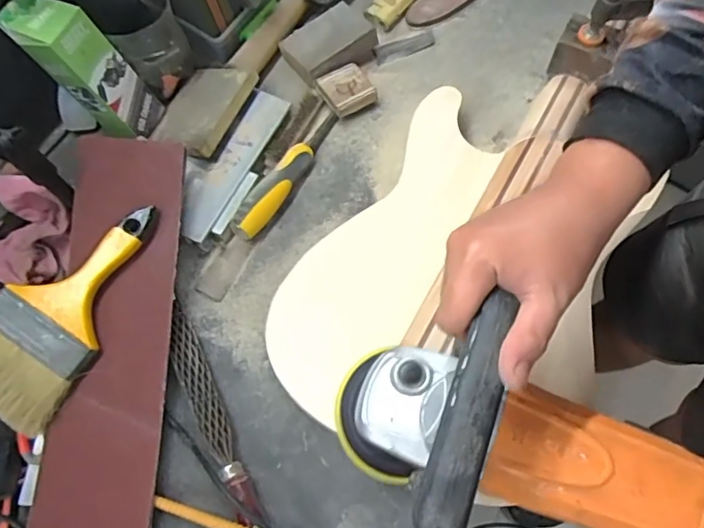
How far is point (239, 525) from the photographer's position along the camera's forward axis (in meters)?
0.46

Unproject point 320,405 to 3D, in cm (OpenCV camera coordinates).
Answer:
(-2.9, 13.1, 49.2)

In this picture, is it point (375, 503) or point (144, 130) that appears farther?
point (144, 130)

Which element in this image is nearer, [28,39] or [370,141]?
[28,39]

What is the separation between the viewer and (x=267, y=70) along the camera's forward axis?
2.170 feet

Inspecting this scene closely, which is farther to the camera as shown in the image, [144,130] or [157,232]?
[144,130]

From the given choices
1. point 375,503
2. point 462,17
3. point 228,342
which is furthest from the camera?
point 462,17

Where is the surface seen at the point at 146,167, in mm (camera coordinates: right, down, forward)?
(-204, -96, 546)

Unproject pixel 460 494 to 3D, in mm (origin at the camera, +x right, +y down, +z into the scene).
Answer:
(59, 126, 284)

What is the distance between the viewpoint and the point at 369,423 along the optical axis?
390 millimetres

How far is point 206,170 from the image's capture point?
60.4 cm

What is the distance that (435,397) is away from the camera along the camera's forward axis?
1.263 feet

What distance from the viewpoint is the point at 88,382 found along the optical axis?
1.652ft

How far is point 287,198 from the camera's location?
1.978ft

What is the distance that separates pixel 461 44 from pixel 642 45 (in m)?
0.37

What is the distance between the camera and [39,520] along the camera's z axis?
0.48 meters

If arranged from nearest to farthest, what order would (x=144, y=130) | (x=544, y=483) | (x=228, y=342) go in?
(x=544, y=483) → (x=228, y=342) → (x=144, y=130)

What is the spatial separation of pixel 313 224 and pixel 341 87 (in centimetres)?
17.1

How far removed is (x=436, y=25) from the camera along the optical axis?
2.307 feet

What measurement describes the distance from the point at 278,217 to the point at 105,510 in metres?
0.33

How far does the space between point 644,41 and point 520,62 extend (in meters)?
0.34

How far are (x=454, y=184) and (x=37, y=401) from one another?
17.70 inches

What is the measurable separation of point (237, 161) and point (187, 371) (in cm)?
23.3
